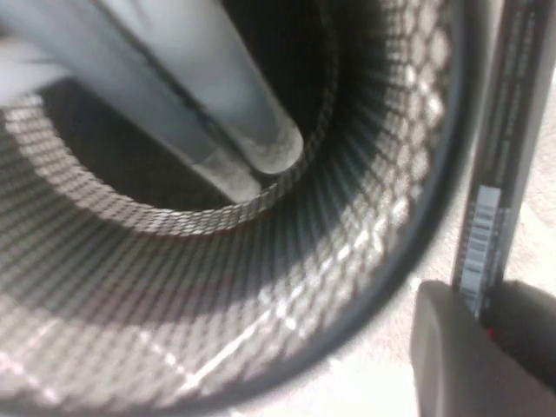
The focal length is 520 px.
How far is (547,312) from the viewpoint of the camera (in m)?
0.092

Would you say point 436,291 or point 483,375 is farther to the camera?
point 436,291

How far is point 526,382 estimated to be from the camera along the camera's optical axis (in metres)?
0.067

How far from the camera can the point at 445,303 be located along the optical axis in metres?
0.095

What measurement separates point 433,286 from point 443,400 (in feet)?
0.149

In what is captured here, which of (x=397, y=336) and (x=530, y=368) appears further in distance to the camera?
(x=397, y=336)

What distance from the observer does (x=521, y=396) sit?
0.063m

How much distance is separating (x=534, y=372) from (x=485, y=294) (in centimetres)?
3.4

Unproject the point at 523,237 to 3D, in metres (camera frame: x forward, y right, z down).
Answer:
(0.172, 0.082, 0.008)

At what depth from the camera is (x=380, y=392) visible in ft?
0.622

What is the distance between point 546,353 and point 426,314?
0.025m

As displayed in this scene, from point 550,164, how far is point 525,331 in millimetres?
91

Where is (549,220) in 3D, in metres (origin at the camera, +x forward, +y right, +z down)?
(0.170, 0.089, 0.002)

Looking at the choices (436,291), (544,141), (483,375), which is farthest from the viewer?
(544,141)

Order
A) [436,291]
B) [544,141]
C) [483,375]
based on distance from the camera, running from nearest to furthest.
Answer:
[483,375]
[436,291]
[544,141]

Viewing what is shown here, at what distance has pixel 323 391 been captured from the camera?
190 millimetres

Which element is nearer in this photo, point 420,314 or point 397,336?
point 420,314

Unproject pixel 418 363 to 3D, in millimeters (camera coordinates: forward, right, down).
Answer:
(114, 32, 32)

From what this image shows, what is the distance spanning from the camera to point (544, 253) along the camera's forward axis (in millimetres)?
173

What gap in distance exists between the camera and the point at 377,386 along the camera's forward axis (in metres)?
0.189

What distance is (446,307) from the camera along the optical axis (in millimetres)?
94

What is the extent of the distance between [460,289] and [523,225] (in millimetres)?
82
